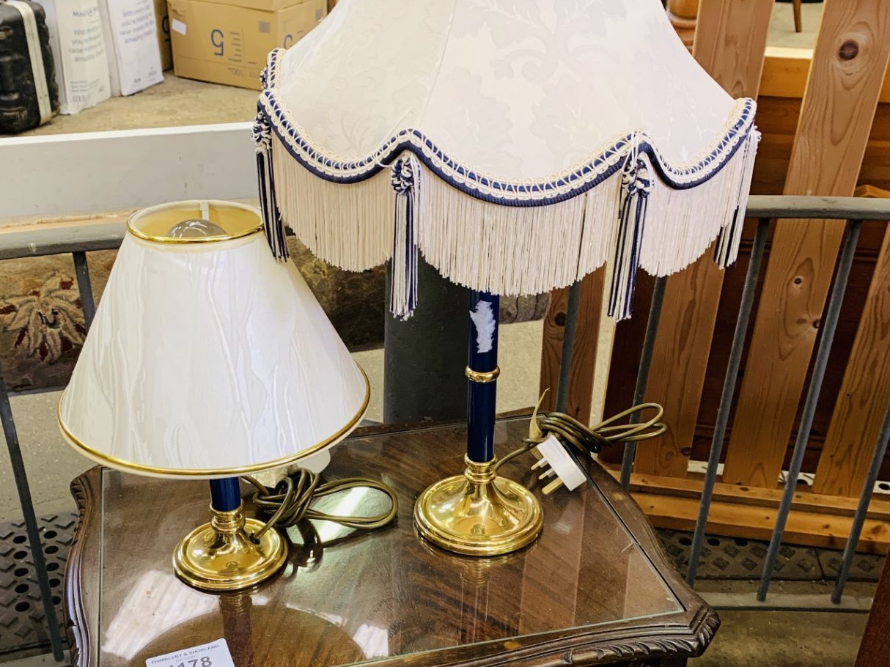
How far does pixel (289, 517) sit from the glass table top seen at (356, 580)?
About 0.09m
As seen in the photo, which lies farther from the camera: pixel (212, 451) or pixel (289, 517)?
Pixel (289, 517)
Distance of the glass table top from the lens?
About 1.26m
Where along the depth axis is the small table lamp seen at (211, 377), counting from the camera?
About 1.11m
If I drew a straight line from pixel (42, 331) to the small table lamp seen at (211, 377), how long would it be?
About 0.84m
